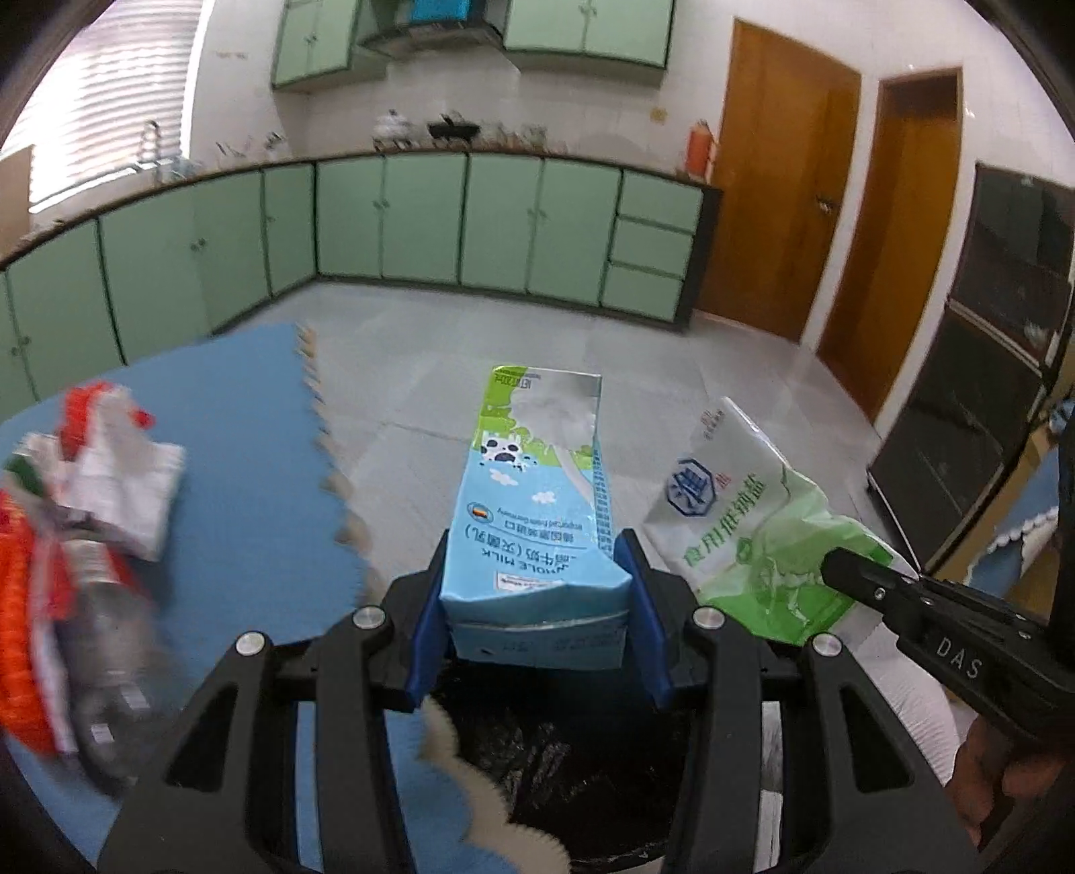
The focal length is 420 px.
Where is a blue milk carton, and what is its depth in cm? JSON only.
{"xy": [538, 532], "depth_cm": 11.3}
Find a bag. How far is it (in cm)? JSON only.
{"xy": [760, 538], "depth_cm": 18.4}
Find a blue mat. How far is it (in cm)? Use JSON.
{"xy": [236, 471], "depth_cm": 19.6}
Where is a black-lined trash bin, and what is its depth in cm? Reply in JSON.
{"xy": [572, 760], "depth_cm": 42.8}
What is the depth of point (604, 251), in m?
1.778
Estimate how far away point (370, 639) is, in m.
0.069
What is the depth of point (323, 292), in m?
1.974
